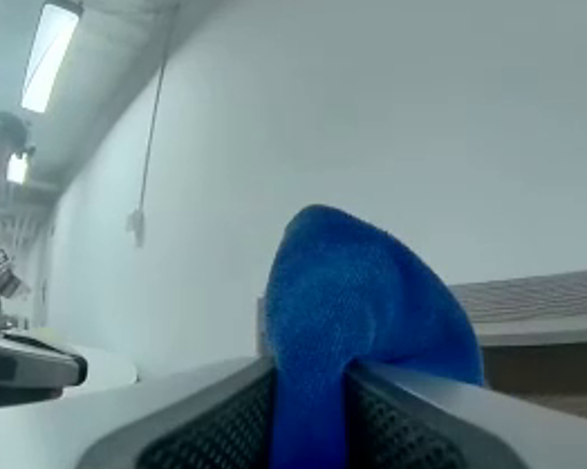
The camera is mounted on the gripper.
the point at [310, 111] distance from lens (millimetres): 722
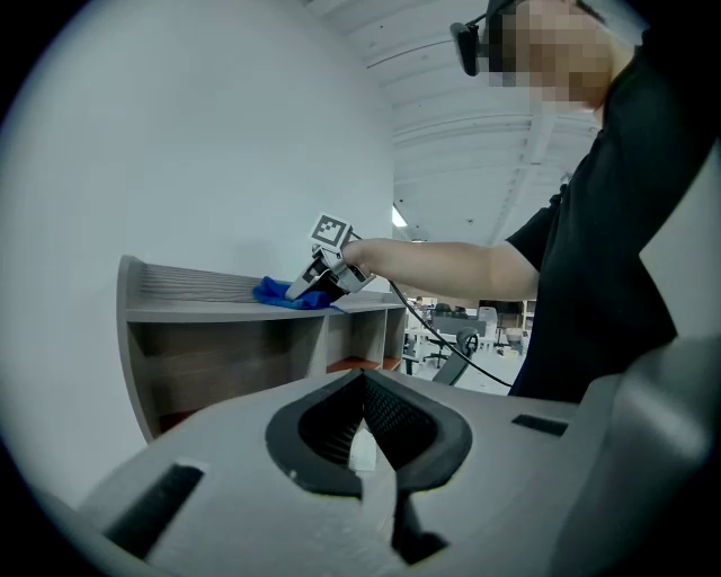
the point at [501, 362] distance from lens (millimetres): 2965
